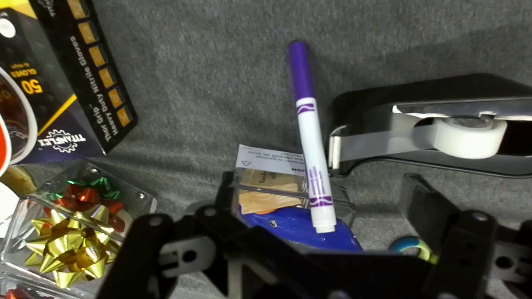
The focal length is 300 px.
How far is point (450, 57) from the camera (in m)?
0.238
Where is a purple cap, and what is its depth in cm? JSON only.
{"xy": [298, 46], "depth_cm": 24.0}
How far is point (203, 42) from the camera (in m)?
0.253
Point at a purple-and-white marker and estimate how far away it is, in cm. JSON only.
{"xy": [320, 195], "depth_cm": 22.3}
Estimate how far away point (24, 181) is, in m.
0.326
